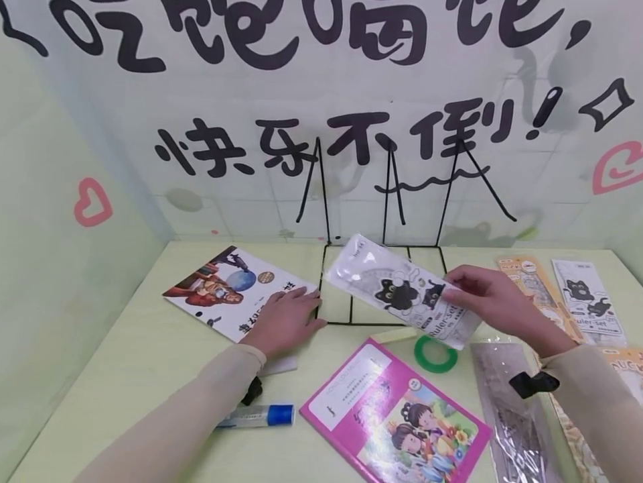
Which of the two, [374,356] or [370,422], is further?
[374,356]

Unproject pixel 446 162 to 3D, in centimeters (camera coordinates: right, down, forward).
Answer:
(20.7, -14.4, 49.2)

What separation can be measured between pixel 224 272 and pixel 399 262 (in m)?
0.386

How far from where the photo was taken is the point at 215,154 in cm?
52.9

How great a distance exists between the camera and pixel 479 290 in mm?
379

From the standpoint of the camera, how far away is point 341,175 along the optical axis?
1.783ft

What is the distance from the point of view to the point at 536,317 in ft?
1.059

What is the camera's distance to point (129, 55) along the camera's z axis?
42.7 centimetres

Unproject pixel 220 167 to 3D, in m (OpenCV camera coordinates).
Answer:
(-0.168, -0.138, 0.552)

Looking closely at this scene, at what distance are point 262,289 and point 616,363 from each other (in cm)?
60.1

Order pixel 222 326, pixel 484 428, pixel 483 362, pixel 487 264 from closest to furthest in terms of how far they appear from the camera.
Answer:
pixel 484 428 < pixel 483 362 < pixel 222 326 < pixel 487 264

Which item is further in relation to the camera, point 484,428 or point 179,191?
point 179,191

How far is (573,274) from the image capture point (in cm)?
56.2

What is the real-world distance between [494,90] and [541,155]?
0.157 meters

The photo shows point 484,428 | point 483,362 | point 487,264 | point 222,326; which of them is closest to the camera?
point 484,428

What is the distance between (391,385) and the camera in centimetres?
44.5

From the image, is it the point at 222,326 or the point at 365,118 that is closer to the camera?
the point at 365,118

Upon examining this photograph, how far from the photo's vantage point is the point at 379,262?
394 mm

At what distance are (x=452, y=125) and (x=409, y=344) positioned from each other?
1.256ft

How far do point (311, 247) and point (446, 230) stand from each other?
11.65 inches

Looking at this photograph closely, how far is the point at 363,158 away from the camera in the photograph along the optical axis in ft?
1.672

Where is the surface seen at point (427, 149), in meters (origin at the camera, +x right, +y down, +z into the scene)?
(0.167, -0.162, 0.476)

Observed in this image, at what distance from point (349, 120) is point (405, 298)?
0.970 feet
